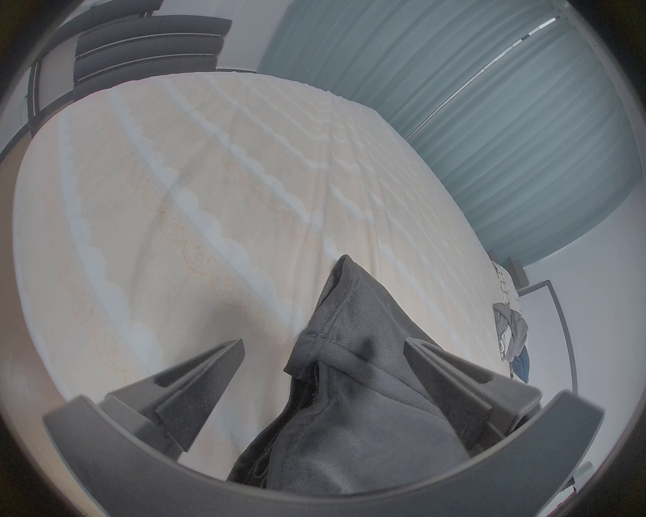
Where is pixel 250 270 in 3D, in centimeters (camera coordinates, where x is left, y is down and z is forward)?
(4.9, 0.8, 11.3)

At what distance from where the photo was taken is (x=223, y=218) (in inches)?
4.61

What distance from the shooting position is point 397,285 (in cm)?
19.8

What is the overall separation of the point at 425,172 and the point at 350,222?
0.801 meters

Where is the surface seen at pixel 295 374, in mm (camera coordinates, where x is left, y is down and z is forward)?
(17, 74, 99)

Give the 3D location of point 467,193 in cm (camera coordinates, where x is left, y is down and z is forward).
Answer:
(-114.3, -50.8, 107.5)

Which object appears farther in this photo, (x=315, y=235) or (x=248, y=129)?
(x=248, y=129)

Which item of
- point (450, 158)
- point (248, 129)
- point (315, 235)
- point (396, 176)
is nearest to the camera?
point (315, 235)

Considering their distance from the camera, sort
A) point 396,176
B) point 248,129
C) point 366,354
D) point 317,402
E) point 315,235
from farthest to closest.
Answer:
1. point 396,176
2. point 248,129
3. point 315,235
4. point 366,354
5. point 317,402

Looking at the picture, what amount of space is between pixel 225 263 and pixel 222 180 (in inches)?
3.02

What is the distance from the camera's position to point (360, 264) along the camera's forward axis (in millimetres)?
175

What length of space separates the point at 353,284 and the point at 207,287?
10.8 centimetres

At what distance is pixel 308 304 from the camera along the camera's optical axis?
0.414ft

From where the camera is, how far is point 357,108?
1.994 feet

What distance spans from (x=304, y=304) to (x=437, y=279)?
10.36 inches

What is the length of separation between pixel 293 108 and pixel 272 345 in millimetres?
387

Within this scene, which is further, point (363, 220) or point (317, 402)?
point (363, 220)

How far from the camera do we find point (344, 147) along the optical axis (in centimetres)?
29.0

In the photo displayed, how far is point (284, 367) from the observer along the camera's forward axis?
3.87 inches

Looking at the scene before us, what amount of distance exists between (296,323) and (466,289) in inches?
17.75

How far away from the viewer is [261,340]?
98mm

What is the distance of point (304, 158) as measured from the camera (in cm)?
20.8

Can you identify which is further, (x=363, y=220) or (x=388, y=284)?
(x=363, y=220)
